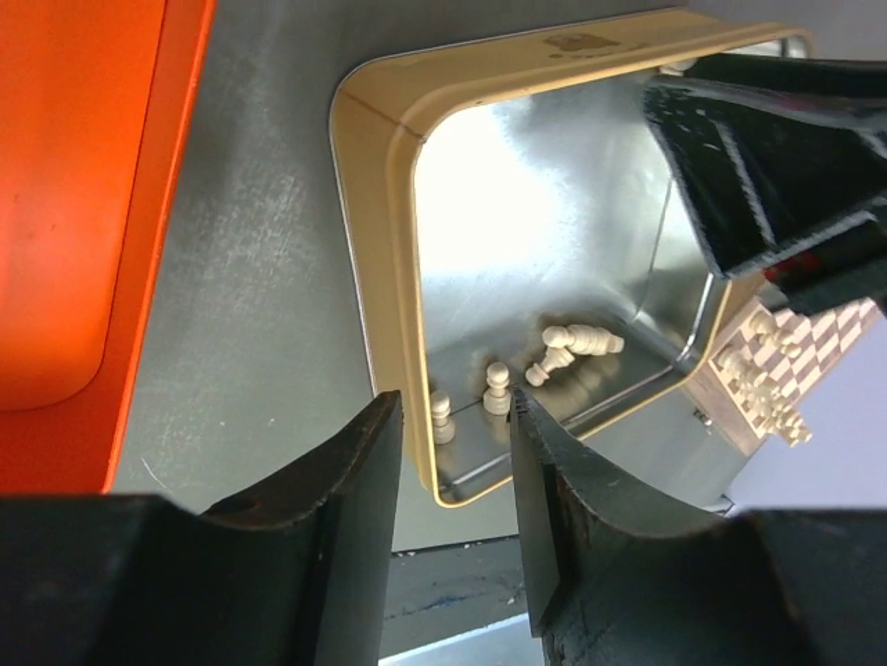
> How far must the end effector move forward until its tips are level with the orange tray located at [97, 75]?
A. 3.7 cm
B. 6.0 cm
B.
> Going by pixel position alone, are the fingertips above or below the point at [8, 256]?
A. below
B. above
A.
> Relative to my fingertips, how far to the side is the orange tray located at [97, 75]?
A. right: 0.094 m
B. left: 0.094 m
B.
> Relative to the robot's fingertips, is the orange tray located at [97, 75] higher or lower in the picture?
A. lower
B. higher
B.
